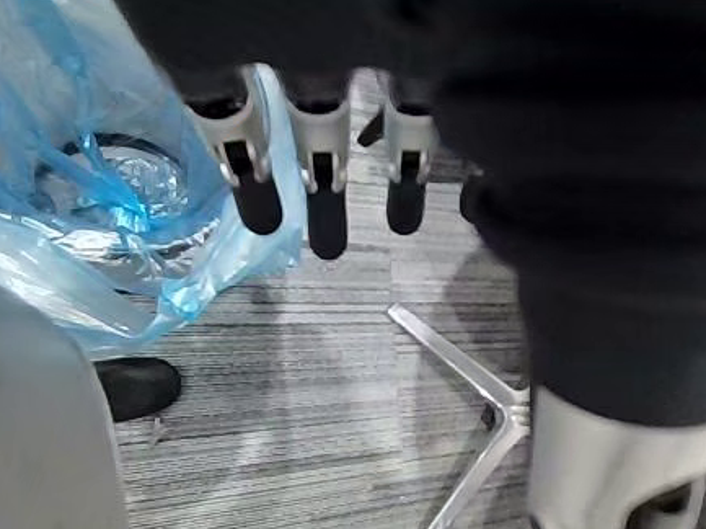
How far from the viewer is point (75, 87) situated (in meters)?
0.453

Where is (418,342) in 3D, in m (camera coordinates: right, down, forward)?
(0.091, 0.107, 0.664)

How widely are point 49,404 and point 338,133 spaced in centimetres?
11.8

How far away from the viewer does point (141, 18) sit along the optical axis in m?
0.077

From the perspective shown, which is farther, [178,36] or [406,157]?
[406,157]

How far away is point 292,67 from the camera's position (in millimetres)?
73

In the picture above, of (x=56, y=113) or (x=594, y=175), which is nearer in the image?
(x=594, y=175)

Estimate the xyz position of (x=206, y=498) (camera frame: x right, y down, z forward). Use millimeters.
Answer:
(-164, 261, 526)

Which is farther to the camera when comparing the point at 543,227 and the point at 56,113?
the point at 56,113

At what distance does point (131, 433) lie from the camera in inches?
20.12

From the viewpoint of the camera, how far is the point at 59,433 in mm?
147

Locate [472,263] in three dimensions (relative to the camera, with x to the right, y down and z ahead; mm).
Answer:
(177, 0, 722)

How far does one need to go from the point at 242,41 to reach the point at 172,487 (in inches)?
21.62

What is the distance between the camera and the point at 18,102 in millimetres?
433

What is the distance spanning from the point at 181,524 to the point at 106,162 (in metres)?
0.399

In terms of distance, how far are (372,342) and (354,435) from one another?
123mm

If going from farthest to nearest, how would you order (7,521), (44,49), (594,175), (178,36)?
(44,49) > (7,521) > (178,36) > (594,175)

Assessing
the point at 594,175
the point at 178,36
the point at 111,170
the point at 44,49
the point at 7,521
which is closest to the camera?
the point at 594,175

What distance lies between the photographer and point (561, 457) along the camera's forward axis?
6.5 cm

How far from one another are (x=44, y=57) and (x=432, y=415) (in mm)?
555

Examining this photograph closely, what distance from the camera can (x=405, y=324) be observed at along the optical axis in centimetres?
64.6

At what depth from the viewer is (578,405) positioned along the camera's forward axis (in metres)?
0.060
